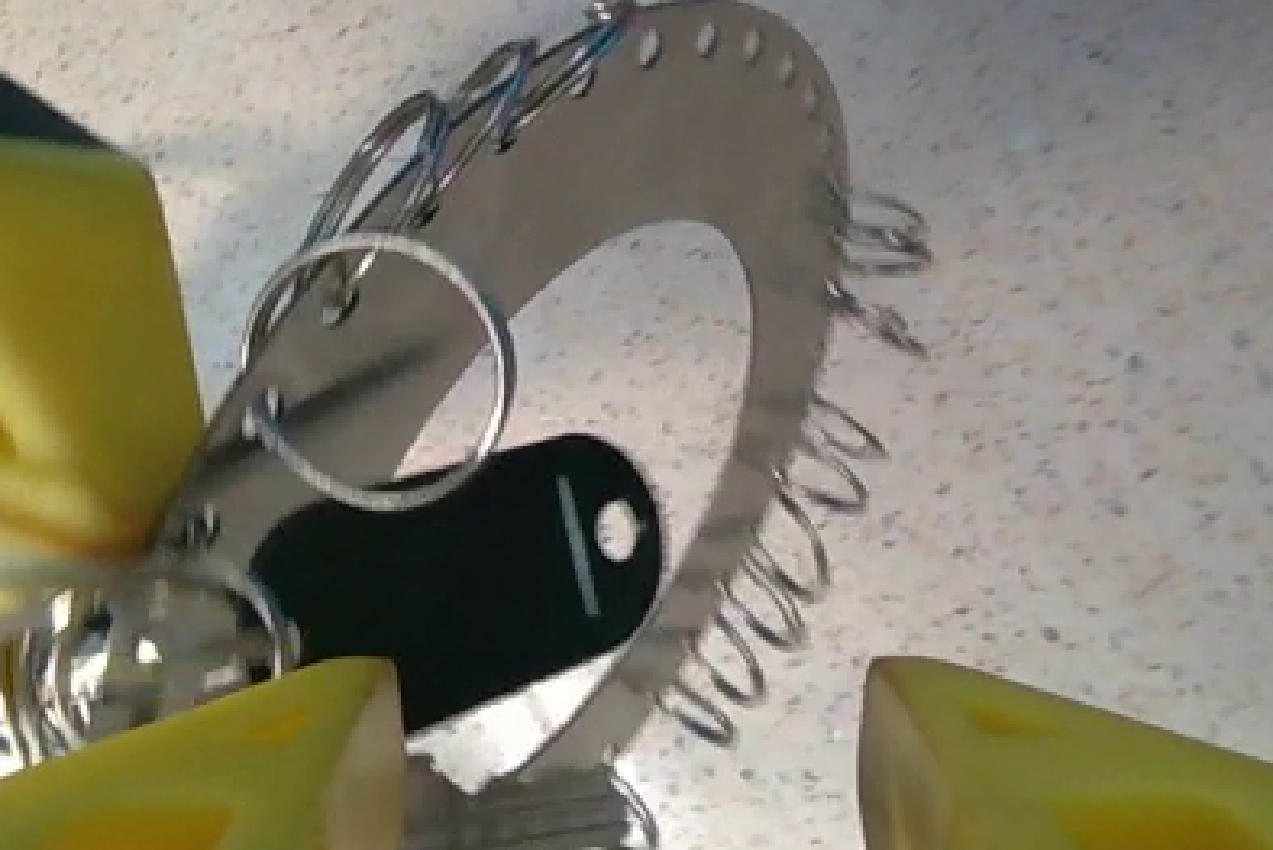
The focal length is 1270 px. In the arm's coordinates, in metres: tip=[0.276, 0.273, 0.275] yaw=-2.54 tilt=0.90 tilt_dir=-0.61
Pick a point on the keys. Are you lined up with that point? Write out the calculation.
Keys: pixel (463, 580)
Spot straight below the gripper: (1050, 727)
Offset right in the image ≈ -0.026 m
Offset up in the image ≈ 0.013 m
Image right, in the arm's axes = (cos(yaw), sin(yaw)) = (cos(-2.54), sin(-2.54)) = (-0.824, -0.566)
Image up, in the arm's axes = (-sin(yaw), cos(yaw)) = (0.566, -0.824)
Move = offset right × image right + offset up × image up = -0.026 × (-0.824, -0.566) + 0.013 × (0.566, -0.824) = (0.029, 0.004) m
Target = tip + move = (0.276, 0.273) + (0.029, 0.004) = (0.305, 0.277) m
Distance to move = √(0.029² + 0.004²) = 0.029 m
Lined up (within 0.02 m)? 0.029 ≥ 0.02, so no
